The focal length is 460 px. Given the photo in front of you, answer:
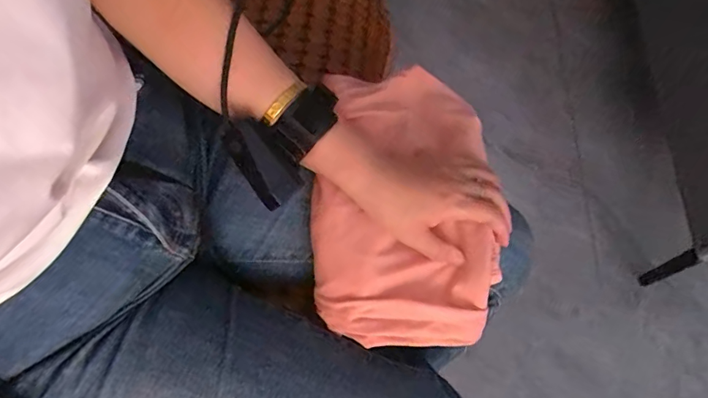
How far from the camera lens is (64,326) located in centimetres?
32.9

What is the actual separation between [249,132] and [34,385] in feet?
0.78

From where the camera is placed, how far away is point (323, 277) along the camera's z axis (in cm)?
40.3

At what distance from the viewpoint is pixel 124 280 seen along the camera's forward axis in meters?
0.35

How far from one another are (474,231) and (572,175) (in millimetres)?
599

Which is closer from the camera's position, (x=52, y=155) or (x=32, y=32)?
(x=32, y=32)

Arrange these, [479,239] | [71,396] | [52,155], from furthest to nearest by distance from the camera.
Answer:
[479,239]
[71,396]
[52,155]

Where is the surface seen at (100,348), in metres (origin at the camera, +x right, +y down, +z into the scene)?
(-0.188, 0.111, 0.344)

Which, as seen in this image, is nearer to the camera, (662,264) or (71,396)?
(71,396)

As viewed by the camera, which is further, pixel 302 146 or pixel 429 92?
pixel 429 92

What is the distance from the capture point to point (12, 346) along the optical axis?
1.044 ft

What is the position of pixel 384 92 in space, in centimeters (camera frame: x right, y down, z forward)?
(3.0, -10.3, 45.3)

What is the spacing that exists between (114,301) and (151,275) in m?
0.03

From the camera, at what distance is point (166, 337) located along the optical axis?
35.9cm

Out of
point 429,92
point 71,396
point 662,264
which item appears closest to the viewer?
point 71,396

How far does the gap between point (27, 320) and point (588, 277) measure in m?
0.94

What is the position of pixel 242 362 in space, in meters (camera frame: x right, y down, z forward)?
(-0.087, 0.128, 0.362)

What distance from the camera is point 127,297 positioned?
0.36 m

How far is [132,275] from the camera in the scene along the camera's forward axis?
0.35 m

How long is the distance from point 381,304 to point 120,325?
0.669 ft

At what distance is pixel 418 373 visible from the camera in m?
0.42

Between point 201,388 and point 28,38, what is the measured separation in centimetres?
25.8

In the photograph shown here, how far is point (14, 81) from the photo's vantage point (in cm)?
20.2
